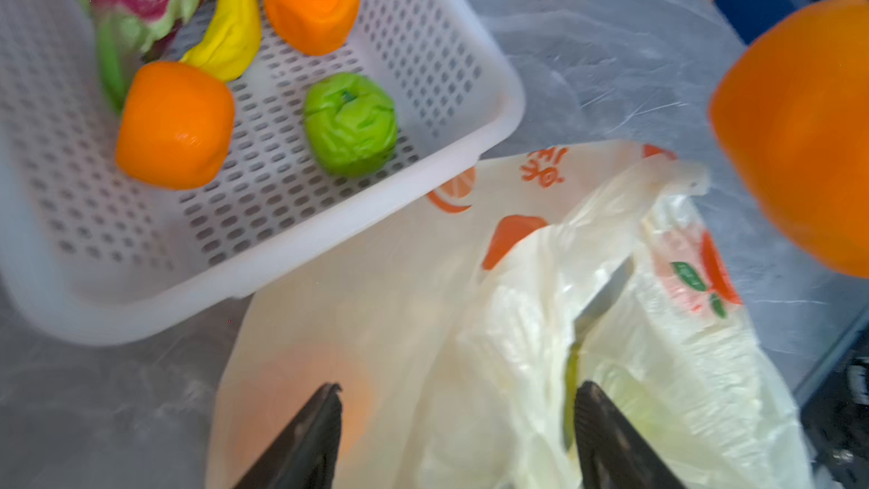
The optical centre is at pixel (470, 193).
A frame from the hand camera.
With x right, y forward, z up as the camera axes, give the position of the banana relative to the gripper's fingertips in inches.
(-6.8, 7.3, 5.8)
